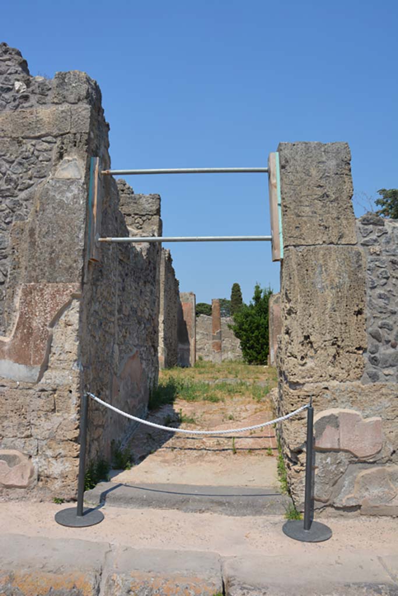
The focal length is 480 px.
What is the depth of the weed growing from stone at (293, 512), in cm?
381.1
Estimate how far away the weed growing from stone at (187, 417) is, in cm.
619.5
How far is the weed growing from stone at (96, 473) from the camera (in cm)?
437.5
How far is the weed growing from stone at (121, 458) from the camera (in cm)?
484.0
